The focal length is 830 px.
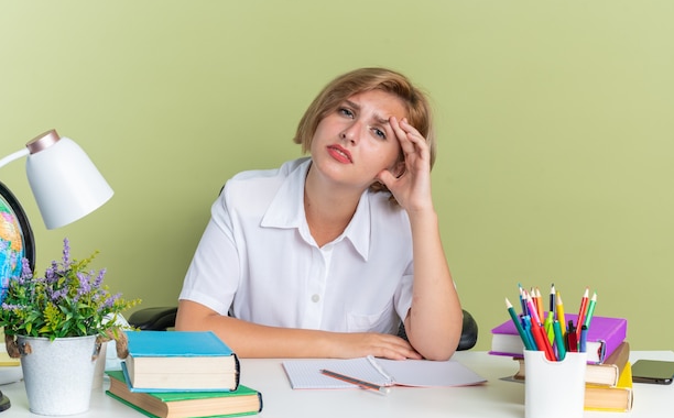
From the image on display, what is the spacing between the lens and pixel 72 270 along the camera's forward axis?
1220mm

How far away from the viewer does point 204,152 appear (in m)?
2.72

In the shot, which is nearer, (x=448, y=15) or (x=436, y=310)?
(x=436, y=310)

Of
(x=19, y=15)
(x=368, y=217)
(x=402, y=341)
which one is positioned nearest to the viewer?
(x=402, y=341)

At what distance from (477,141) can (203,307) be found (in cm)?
125

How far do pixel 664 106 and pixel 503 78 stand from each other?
1.80 ft

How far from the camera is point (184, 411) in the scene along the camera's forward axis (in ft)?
3.91

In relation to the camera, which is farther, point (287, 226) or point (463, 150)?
point (463, 150)

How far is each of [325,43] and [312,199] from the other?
83 cm

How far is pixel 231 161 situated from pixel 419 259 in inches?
40.0

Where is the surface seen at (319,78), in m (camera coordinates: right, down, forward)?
(-0.06, -0.43, 2.76)

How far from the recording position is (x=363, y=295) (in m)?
2.12

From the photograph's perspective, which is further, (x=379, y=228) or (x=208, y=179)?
(x=208, y=179)

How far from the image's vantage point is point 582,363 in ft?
4.05

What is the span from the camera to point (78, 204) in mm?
1192

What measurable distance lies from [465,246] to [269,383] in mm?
1458

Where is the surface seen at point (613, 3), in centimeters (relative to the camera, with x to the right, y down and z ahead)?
(93, -69, 279)

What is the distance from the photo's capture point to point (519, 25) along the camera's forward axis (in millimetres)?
2791

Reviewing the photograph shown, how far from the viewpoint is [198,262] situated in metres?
2.00

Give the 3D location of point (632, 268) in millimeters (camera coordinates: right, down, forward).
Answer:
(999, 203, 2802)

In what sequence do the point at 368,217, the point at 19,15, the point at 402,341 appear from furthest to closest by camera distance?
the point at 19,15, the point at 368,217, the point at 402,341

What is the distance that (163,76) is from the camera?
2.70 metres

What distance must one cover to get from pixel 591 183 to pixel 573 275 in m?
0.32
